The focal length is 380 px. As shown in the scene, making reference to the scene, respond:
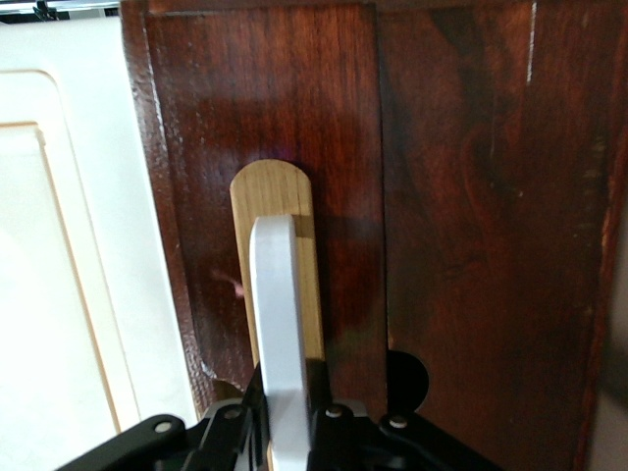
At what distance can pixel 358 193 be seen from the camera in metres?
0.155

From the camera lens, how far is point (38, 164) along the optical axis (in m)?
0.154

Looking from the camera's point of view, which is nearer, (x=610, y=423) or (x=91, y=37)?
(x=91, y=37)

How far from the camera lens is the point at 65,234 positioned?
16.3 cm

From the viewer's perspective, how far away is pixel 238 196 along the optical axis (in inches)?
5.72

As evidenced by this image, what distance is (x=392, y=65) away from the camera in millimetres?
142

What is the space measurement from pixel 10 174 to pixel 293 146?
0.117m

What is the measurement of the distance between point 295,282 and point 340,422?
4.5 centimetres

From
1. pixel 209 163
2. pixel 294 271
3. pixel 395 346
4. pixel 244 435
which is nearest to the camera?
pixel 244 435

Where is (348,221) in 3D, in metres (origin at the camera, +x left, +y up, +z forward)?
(-0.013, 0.008, 0.158)

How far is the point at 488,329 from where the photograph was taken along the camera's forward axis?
176mm

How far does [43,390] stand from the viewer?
18.6 cm

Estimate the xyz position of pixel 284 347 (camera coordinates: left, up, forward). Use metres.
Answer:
(0.011, -0.036, 0.127)

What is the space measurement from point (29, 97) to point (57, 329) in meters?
0.102

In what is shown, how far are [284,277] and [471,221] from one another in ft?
0.284

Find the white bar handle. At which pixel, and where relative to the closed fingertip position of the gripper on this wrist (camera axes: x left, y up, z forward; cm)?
[280,325], offset (0.0, 2.4, -3.7)

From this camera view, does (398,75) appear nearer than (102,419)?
Yes

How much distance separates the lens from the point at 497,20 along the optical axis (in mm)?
139
